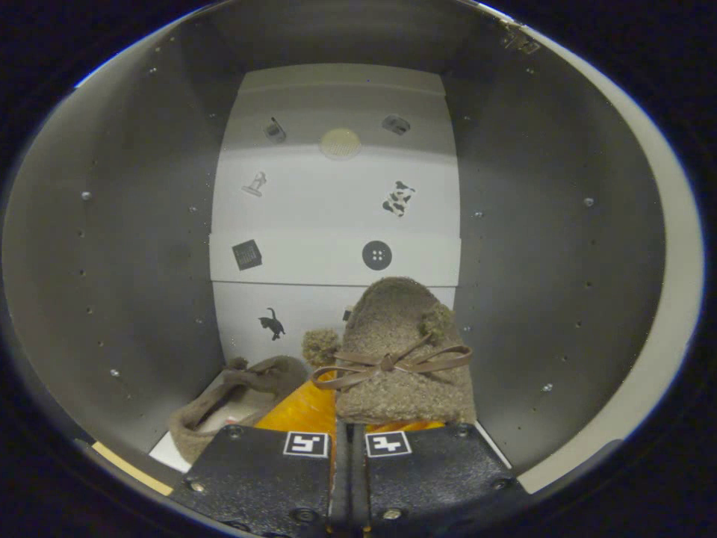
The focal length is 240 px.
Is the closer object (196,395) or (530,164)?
(530,164)

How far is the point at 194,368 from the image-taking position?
0.223 m

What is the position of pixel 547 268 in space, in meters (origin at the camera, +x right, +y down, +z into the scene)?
(0.157, -0.001, 0.152)

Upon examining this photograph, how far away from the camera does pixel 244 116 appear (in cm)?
26.8

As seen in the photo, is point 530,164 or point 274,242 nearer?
point 530,164

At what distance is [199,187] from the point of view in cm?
24.0

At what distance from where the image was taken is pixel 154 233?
17.0 cm

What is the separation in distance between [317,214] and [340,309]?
141 millimetres

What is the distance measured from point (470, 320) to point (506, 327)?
2.91 inches

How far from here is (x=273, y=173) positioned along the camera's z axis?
28.3cm

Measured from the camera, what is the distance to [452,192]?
0.997 ft

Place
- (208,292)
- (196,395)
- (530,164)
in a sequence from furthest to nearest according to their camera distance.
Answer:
(208,292), (196,395), (530,164)

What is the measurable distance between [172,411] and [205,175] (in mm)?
334

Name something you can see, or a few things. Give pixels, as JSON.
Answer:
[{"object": "shoe cabinet", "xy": [105, 246]}, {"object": "fuzzy brown slipper", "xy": [400, 351]}]

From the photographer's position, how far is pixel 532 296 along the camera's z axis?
0.556 ft

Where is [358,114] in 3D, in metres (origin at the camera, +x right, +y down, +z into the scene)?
(0.004, -0.261, 0.284)

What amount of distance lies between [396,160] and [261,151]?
7.42 inches

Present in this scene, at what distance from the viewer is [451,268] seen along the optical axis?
310 mm
